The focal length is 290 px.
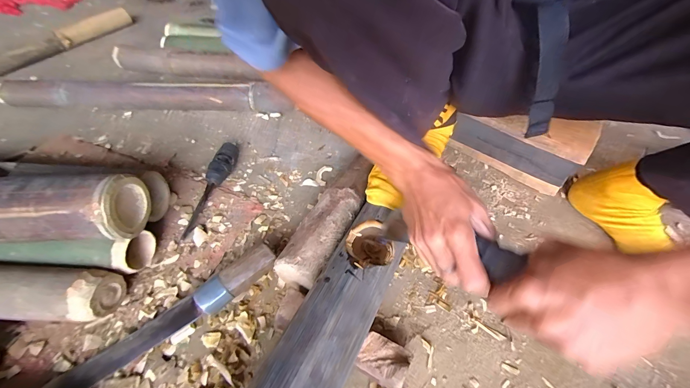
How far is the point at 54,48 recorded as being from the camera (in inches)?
31.14

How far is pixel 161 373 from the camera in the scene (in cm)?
33.6

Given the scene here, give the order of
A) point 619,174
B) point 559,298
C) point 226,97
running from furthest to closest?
point 226,97, point 619,174, point 559,298

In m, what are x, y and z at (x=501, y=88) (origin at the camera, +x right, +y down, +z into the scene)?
(0.172, -0.116, 0.320)

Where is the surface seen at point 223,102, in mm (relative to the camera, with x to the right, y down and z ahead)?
(-259, -194, 619)

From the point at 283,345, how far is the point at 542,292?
0.716ft

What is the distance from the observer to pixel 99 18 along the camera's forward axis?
877 millimetres

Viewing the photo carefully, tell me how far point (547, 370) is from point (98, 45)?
4.014ft

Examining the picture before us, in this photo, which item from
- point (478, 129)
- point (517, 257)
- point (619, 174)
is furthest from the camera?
point (478, 129)

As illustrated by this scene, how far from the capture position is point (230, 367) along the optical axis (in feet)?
1.123

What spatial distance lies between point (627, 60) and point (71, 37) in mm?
1181

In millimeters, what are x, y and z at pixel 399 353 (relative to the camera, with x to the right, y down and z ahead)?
(62, 180, 330)

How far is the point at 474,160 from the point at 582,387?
1.231ft

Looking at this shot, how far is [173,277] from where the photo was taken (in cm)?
40.9

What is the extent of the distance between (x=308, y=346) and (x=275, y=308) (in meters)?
0.141

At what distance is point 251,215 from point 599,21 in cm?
50.1

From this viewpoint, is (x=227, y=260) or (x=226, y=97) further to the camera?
(x=226, y=97)

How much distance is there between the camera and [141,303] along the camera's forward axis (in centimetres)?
38.2

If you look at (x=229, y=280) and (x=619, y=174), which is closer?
(x=229, y=280)

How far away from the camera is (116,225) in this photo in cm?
32.9

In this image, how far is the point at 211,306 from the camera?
1.194 feet

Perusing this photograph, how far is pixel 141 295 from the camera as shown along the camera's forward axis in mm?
391

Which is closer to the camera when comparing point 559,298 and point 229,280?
point 559,298
